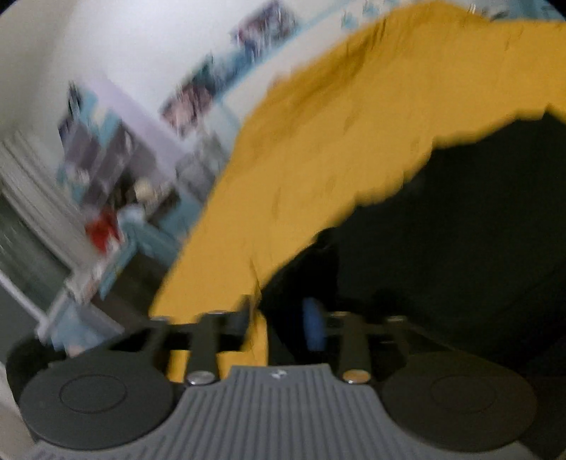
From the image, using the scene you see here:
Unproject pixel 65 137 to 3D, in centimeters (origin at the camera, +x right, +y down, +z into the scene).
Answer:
(-212.7, -96.6, 179.9)

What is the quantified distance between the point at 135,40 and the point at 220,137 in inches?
46.97

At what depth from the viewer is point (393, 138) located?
0.505 metres

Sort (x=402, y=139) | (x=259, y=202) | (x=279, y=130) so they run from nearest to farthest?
(x=402, y=139)
(x=259, y=202)
(x=279, y=130)

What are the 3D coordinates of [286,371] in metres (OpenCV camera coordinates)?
(0.001, 0.029, 0.053)

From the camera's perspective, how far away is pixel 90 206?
2.348 meters

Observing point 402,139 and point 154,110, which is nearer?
point 402,139

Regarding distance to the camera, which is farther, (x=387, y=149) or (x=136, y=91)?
(x=136, y=91)

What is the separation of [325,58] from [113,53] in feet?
5.894

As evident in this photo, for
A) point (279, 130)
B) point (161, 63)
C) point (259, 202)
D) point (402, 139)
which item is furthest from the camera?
point (161, 63)

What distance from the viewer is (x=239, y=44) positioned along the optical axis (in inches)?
58.51

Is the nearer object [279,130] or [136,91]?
[279,130]

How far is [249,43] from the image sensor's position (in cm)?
147.5

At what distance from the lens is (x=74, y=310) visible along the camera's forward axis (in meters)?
1.961

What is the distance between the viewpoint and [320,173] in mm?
630

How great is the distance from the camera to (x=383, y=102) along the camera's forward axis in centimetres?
70.2

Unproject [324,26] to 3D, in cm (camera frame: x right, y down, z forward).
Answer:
(26.0, -136.8, 132.4)

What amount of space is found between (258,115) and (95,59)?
1.776m

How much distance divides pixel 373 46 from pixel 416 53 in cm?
39.1

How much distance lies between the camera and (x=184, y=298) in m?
0.587

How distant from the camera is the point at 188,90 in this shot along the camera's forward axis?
1735 mm

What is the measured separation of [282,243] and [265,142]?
0.906 m

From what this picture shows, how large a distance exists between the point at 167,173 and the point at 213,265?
1.575m
